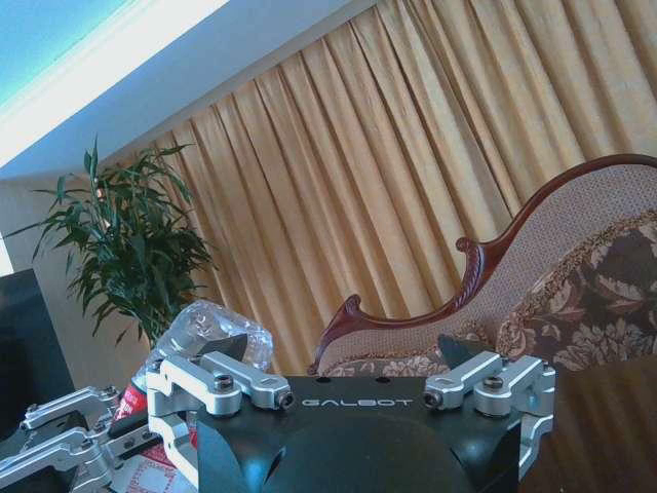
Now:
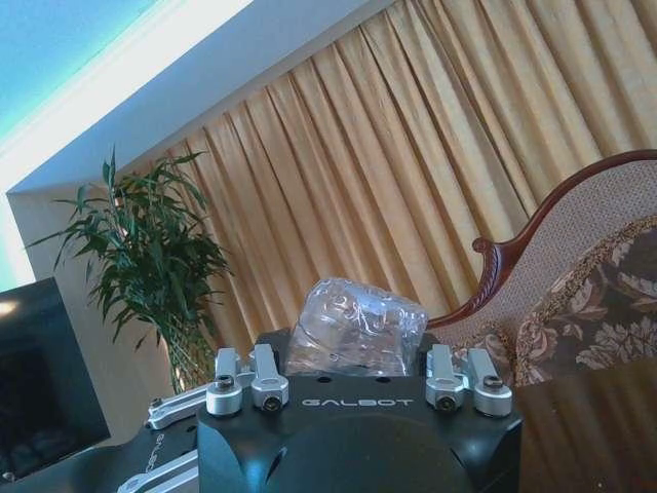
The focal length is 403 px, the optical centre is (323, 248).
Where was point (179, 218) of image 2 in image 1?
[163, 211]
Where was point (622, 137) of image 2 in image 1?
[605, 140]
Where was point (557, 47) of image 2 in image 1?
[544, 49]
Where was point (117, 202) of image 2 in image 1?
[99, 194]
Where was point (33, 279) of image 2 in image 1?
[11, 270]
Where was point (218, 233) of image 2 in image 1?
[202, 227]
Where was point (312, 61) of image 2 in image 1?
[301, 55]
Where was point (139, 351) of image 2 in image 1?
[119, 345]
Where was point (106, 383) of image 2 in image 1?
[85, 377]
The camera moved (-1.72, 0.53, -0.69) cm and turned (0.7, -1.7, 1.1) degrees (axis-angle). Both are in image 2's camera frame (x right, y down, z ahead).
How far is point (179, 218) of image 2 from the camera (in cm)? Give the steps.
Same point in image 1: (163, 211)
Lens distortion: small
Without the rotation = (163, 211) rotated by (-0.7, 1.7, -1.1) degrees = (176, 219)
Disparity in x = 176 - 179 = -3 px, too small to triangulate
Estimated depth ~ 226.2 cm
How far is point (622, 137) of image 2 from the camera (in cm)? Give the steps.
Same point in image 1: (605, 140)
Lens distortion: small
Without the rotation = (605, 140) rotated by (-0.7, 1.7, -1.1) degrees = (620, 137)
Disparity in x = 620 - 622 = -2 px, too small to triangulate
Estimated depth ~ 190.5 cm
